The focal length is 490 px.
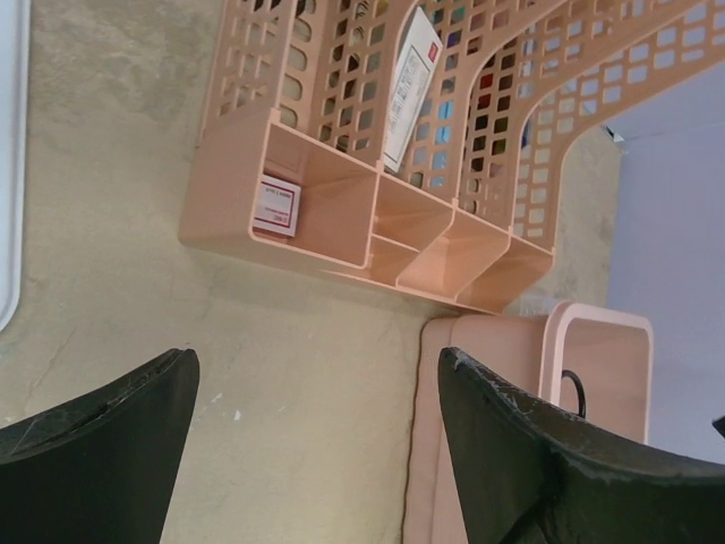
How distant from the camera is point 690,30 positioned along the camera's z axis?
0.42m

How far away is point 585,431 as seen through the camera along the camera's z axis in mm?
86

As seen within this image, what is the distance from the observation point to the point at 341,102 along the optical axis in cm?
34.6

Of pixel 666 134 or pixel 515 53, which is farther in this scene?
pixel 666 134

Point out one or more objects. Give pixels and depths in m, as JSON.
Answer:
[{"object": "peach divided organizer", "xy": [228, 215], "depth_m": 0.258}]

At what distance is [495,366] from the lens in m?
0.39

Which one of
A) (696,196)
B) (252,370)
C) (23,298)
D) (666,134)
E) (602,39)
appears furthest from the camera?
(666,134)

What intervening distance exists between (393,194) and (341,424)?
0.631 feet

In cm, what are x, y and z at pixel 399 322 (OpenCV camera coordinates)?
(3.3, 4.6, 44.8)

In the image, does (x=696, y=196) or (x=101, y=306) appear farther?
(x=696, y=196)

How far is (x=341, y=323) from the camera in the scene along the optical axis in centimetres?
39.9

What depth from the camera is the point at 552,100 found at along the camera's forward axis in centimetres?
50.5

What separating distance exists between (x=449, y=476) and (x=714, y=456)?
1.552ft

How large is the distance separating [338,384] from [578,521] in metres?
0.34

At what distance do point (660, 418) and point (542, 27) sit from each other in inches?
22.87

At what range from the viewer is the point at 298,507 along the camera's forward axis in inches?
14.58

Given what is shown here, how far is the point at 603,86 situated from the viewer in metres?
0.46

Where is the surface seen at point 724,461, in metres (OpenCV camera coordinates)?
(0.476, 0.250, 0.654)
